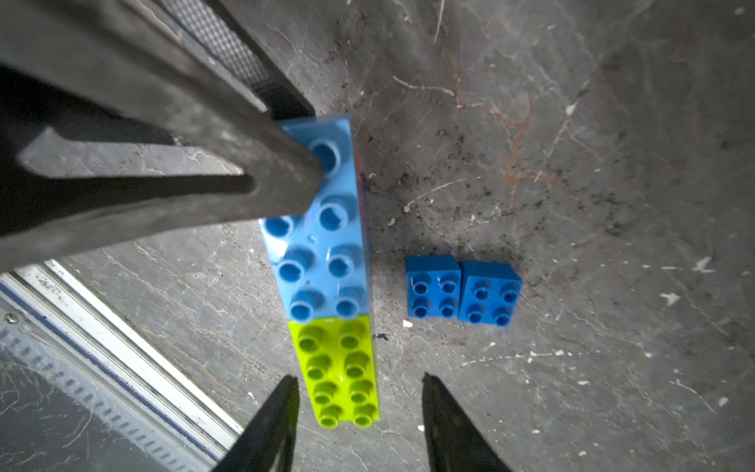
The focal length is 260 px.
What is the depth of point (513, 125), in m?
0.140
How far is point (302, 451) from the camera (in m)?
0.269
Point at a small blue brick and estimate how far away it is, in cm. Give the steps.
Position in the image: (433, 274)
Edges: (432, 256), (435, 316)
Size in the image = sqrt((435 - 432)^2 + (316 - 256)^2) = 60 px
Physical size ≈ 3.6 cm
Depth = focal length * physical size / size in the image = 260 * 3.6 / 60 = 15.6 cm
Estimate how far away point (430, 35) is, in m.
0.128
